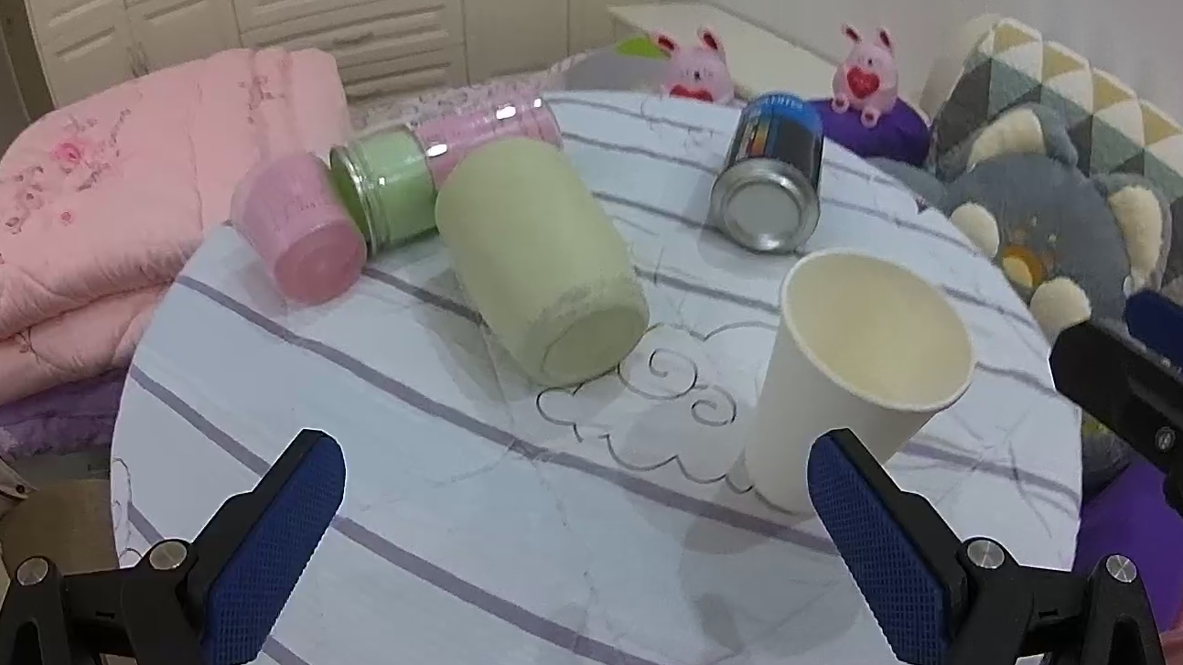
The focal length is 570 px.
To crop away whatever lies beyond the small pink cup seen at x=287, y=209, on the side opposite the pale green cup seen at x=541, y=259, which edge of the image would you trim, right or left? Left
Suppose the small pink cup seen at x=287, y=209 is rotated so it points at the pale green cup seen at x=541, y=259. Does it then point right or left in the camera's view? Right
